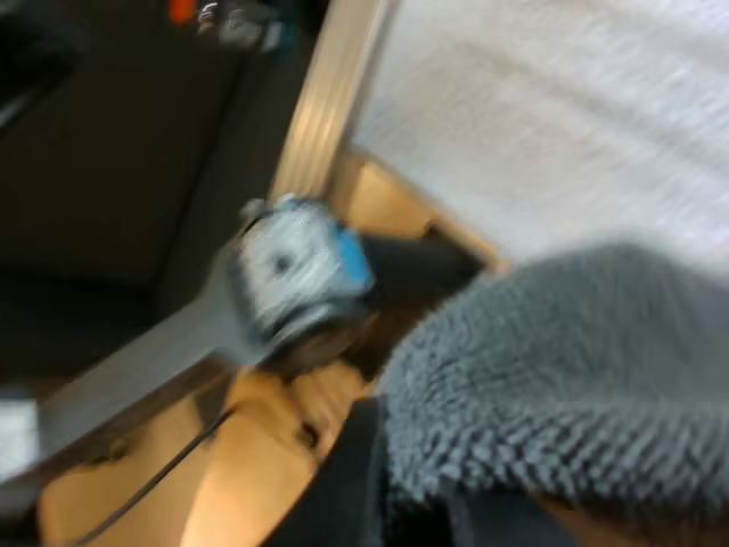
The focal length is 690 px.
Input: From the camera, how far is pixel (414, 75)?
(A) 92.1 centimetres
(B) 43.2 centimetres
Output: B
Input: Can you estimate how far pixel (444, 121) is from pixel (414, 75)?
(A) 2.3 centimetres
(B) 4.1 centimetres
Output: B
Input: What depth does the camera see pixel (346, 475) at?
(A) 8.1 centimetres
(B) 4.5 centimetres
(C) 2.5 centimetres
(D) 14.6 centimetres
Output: A
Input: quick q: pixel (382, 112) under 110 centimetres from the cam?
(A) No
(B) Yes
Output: B
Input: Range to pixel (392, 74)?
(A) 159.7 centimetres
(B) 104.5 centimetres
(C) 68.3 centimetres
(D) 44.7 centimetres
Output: D
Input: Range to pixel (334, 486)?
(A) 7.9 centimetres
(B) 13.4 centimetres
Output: A
